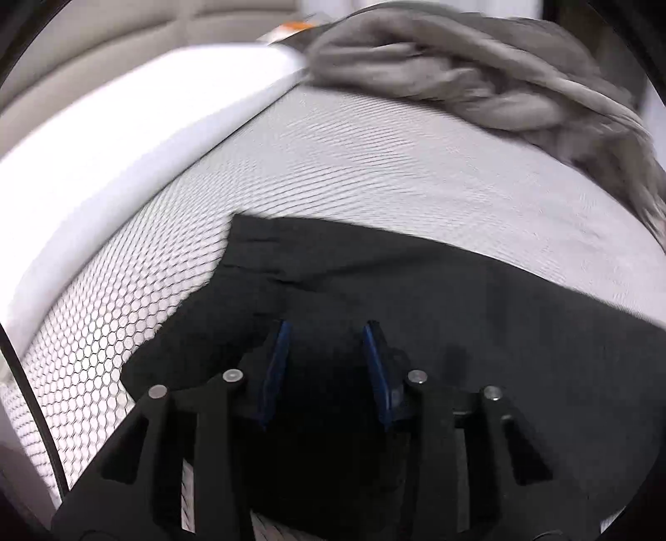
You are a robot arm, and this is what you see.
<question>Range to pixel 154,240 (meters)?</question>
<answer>0.182</answer>
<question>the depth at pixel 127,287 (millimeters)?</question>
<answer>152</answer>
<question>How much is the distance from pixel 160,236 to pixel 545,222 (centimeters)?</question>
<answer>41.7</answer>
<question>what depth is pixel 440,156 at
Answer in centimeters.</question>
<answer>28.4</answer>
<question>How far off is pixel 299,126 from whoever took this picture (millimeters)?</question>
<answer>314</answer>
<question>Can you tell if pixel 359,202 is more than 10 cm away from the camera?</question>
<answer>Yep</answer>
